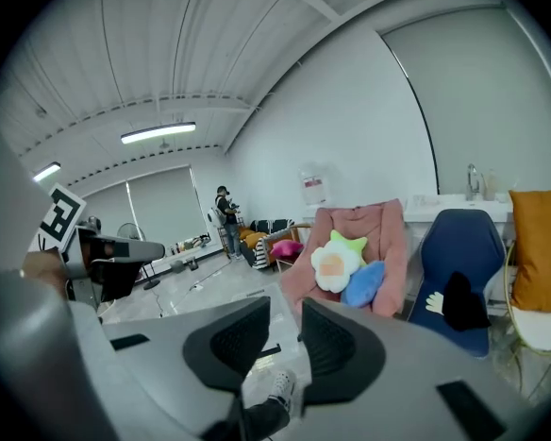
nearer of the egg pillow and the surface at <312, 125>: The egg pillow
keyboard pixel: Not found
